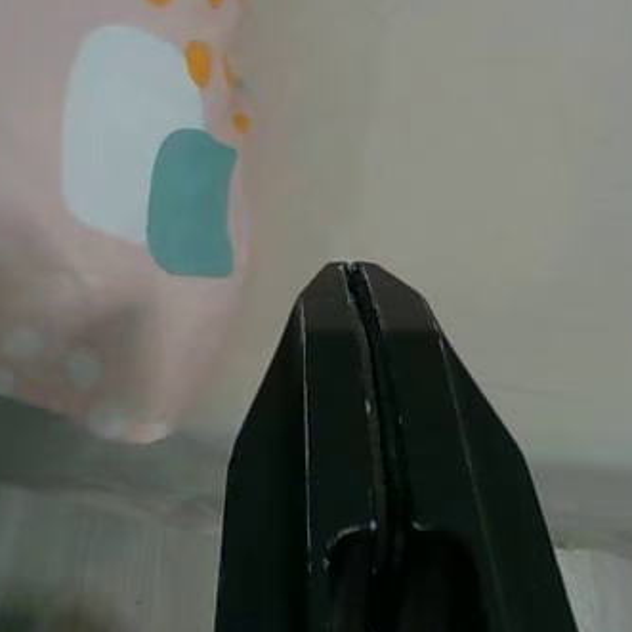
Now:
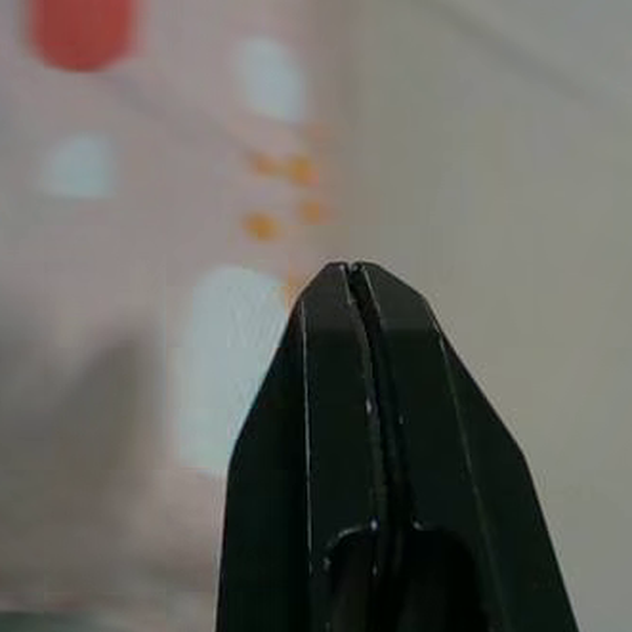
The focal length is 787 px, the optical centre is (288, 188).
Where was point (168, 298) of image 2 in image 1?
[57, 53]
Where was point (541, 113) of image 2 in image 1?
out of view
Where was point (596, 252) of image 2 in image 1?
[525, 57]
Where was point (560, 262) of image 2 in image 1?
[487, 66]
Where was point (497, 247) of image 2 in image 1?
[424, 51]
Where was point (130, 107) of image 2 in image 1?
out of view
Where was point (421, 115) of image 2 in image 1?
out of view
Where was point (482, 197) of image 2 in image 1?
[411, 3]
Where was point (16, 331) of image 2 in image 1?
out of view
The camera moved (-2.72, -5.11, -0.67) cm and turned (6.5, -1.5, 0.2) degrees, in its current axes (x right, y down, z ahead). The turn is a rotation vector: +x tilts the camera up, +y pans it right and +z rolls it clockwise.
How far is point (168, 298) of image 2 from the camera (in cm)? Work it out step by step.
Same point in image 1: (57, 53)
Lens distortion: small
Without the rotation = (57, 53) rotated by (-6.5, 1.5, -0.2) degrees = (82, 145)
Parallax in y = 145 − 298 = -153 px
Pixels from centre = 145 − 188 = -43 px
Depth = (focal length × move down − pixels from centre × move ahead) / parallax = (787 × (-5.11) − (-43) × (-0.67)) / (-153) = (-4021.57 − 28.81) / (-153) = -4050.38 / (-153) = 26.5 cm
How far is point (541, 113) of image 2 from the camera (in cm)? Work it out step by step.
Same point in image 1: out of view, so can't triangulate
Estimated depth ≈ 42.1 cm
